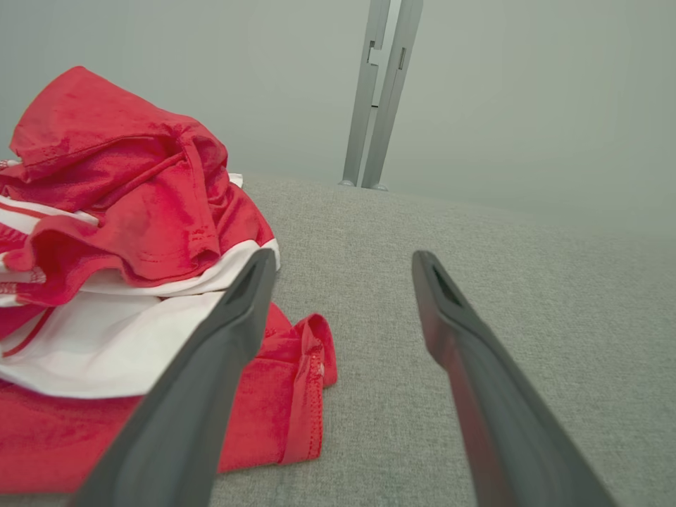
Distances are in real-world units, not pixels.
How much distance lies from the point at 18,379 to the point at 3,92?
782 millimetres

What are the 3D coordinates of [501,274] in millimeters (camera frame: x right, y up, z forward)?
(146, -18, 309)

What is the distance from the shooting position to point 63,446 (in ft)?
0.463

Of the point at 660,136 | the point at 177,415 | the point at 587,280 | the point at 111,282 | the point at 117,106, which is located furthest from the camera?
the point at 660,136

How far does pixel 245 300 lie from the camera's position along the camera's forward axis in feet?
0.274

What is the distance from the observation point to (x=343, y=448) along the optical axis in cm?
17.9

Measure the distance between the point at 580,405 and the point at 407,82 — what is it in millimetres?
570

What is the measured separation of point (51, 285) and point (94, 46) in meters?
0.635

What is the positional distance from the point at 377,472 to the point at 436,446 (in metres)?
0.035

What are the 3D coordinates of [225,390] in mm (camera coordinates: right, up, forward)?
(-23, -29, 72)

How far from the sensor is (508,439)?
5.9cm

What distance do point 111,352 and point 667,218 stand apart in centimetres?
109.0

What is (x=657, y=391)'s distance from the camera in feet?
0.759

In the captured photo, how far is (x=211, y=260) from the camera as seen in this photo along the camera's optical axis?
8.57 inches

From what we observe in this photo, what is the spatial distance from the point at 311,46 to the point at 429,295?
61.3cm

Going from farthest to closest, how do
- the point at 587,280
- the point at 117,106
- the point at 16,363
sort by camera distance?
the point at 587,280
the point at 117,106
the point at 16,363

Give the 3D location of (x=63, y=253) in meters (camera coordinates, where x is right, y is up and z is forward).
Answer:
(-0.123, 0.000, 0.149)

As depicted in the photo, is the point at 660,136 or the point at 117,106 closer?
the point at 117,106

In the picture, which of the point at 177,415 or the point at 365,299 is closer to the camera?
the point at 177,415

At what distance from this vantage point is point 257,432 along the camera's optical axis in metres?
0.169

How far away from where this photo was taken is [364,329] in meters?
0.237

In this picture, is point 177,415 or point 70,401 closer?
point 177,415

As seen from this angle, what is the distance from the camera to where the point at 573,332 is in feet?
0.868
